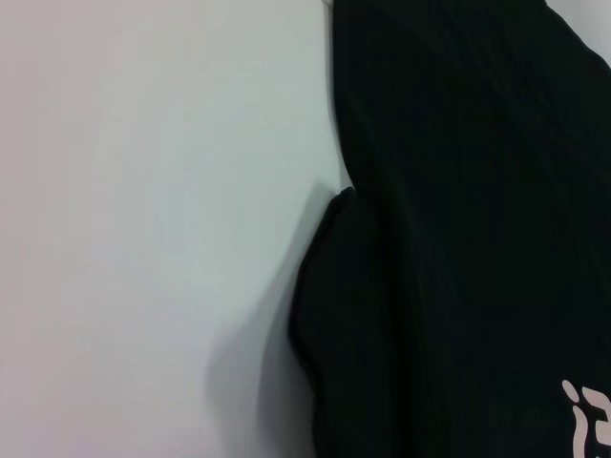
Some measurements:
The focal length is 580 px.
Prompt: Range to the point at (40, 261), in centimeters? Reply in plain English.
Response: Depth: 17.3 centimetres.

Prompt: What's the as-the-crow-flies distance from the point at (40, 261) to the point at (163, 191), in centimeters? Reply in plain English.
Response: Looks like 5.3 centimetres.

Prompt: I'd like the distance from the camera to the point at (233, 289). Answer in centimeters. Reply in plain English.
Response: That's 21.5 centimetres.

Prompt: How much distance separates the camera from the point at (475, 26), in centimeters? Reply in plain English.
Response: 46.7 centimetres from the camera.

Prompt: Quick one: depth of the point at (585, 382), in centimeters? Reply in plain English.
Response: 34.4 centimetres.

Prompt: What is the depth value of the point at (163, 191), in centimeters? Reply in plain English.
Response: Roughly 21.2 centimetres.

